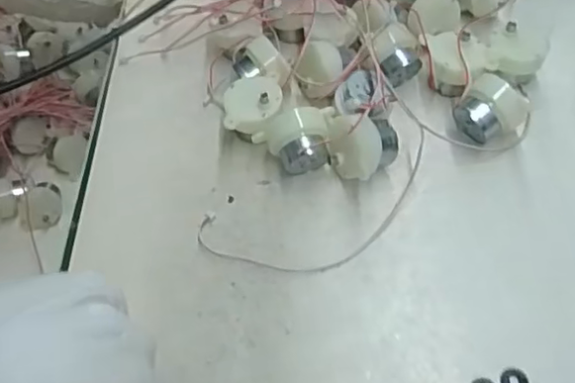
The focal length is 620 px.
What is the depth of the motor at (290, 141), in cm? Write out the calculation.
Edges: (258, 134), (329, 134)
Real size ≈ 3.7 cm
Apparent size = 329 − 258 = 71 px
Depth = focal length × real size ÷ apparent size = 620 × 3.7 ÷ 71 = 32.3 cm
